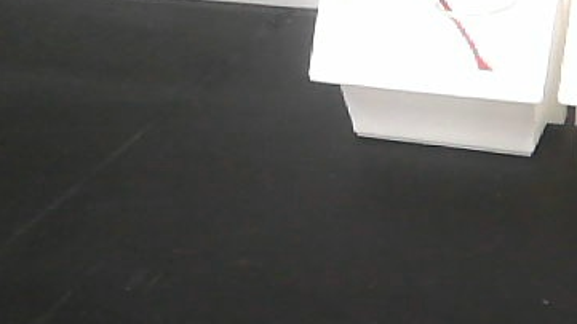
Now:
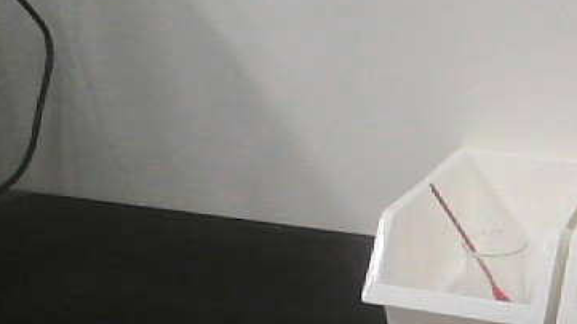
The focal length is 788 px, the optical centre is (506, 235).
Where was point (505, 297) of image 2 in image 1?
[492, 66]
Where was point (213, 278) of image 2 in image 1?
[136, 66]
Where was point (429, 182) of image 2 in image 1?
out of view
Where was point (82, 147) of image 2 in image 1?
out of view
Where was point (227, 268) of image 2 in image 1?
[154, 54]
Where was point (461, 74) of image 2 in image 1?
out of view
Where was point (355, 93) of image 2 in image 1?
out of view
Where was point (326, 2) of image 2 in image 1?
out of view
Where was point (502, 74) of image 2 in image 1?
out of view
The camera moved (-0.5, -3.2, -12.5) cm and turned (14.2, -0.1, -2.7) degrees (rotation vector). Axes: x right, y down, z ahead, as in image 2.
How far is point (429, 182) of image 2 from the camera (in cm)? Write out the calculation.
Match in image 1: out of view, so can't triangulate
Depth ≈ 70.7 cm
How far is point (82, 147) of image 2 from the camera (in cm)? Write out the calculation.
Match in image 1: out of view, so can't triangulate
Depth ≈ 94.0 cm
